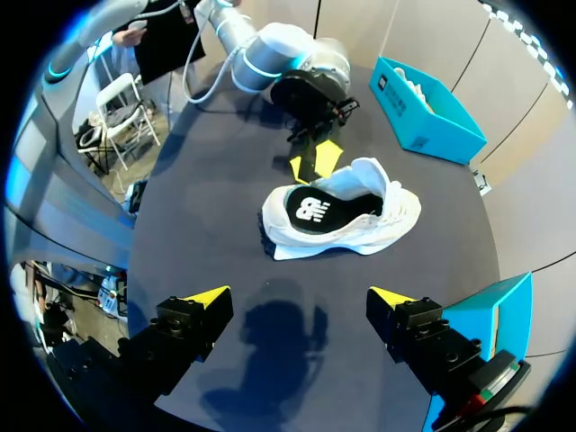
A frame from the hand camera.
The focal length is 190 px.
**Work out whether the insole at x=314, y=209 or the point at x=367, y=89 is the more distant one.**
The point at x=367, y=89.

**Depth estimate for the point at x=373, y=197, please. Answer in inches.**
Approximately 10.3 inches.

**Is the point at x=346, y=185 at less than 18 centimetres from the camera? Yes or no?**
No.

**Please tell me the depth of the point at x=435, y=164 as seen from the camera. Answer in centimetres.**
Approximately 42.9 centimetres.

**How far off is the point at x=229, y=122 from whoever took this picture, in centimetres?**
Approximately 41.5 centimetres.

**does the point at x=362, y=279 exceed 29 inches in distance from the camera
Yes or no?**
No.

